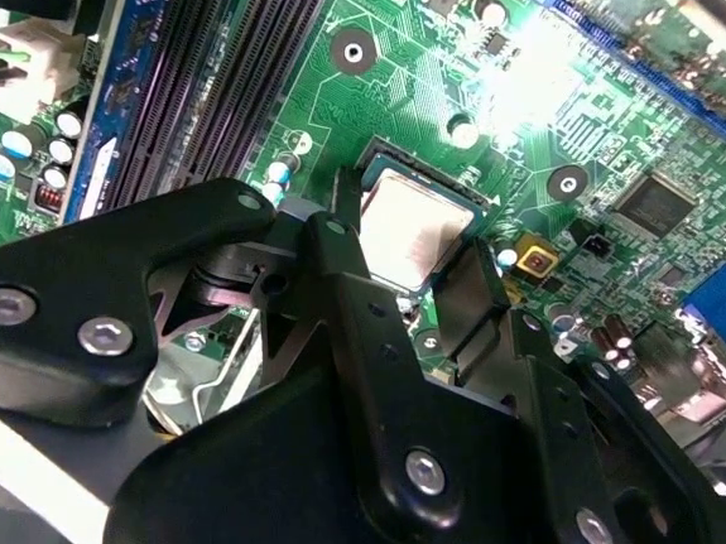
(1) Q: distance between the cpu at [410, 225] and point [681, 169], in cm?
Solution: Straight line: 8.4 centimeters.
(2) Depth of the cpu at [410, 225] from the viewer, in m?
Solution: About 0.151 meters.
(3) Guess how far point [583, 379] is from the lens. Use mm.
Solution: It's 119 millimeters away.
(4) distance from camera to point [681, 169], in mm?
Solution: 149 millimeters or so.
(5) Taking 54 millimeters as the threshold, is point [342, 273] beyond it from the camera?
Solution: Yep.
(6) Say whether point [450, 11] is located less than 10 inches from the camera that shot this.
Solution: Yep.
